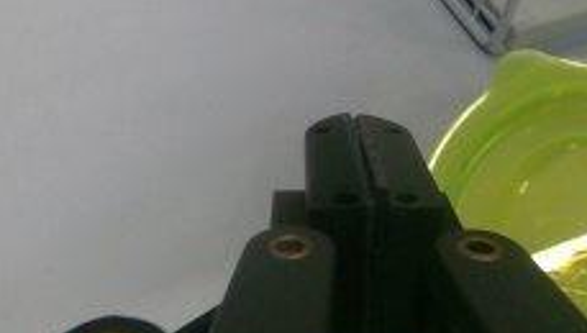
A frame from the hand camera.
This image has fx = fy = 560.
What's the camera's distance to the spot at pixel [270, 160]? A rough figure will do. 19 cm
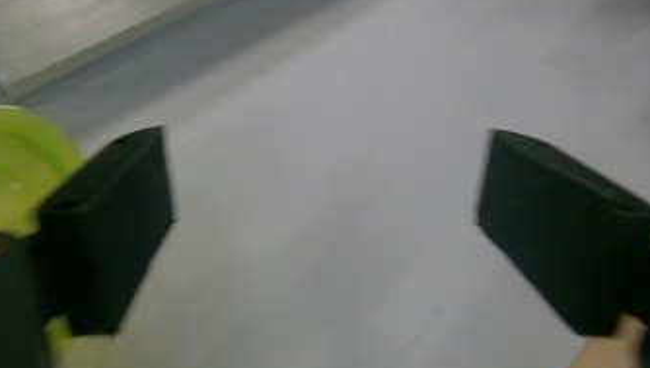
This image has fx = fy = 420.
What's the camera's distance to the spot at pixel [631, 12]? A rough figure will do. 28 cm
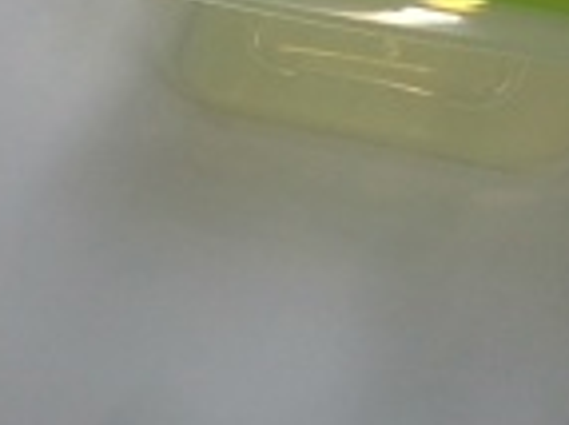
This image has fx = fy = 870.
What's the camera's distance to the spot at pixel [216, 415]? A rough figure will do. 14 cm
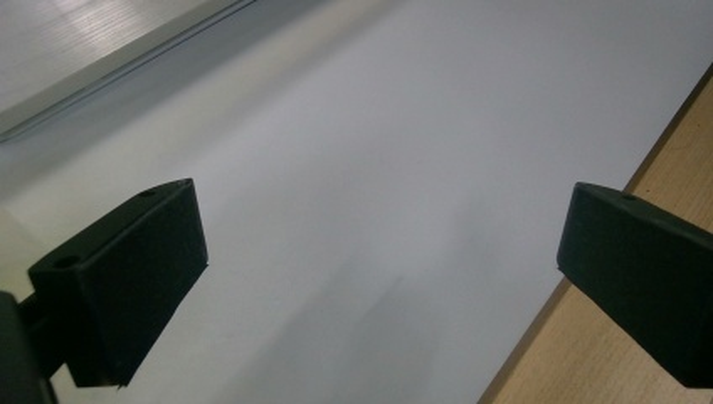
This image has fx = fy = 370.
What's the camera's distance to the spot at pixel [382, 322]? A rough figure will do. 13 cm
